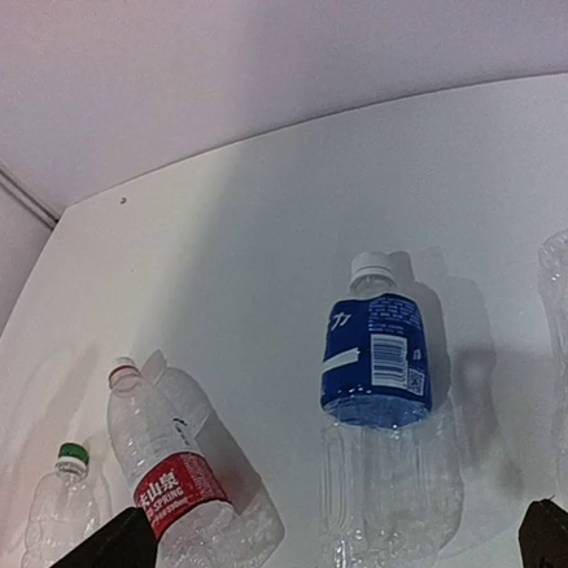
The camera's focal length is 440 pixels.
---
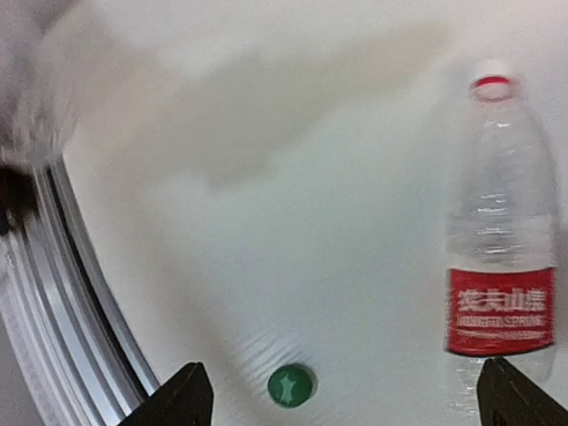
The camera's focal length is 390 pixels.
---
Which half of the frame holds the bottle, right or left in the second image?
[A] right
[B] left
A
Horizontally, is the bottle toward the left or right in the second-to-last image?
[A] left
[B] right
A
